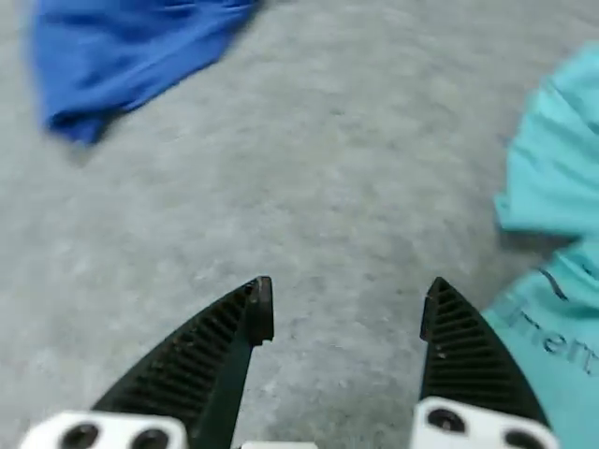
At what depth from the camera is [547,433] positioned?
0.07m

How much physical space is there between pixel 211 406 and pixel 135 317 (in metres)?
0.20

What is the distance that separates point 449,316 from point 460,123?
0.656ft

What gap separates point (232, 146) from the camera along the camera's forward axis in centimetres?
27.5

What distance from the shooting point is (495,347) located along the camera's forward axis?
0.308ft

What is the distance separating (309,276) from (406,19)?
7.20 inches

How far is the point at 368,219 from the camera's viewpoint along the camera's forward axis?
0.866 feet

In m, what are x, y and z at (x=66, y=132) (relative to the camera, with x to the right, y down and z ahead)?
(-0.143, -0.056, 0.275)

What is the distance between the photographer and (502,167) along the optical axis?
26.6 centimetres

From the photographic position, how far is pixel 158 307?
261 millimetres

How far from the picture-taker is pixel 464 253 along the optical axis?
25.8 centimetres

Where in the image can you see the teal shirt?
(562, 167)

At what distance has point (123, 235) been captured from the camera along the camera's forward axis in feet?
0.88

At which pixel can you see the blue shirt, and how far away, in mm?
[132,46], 291 mm

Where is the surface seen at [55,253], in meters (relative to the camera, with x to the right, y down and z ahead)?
(-0.147, 0.021, 0.269)

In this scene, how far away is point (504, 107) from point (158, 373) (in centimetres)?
26.8
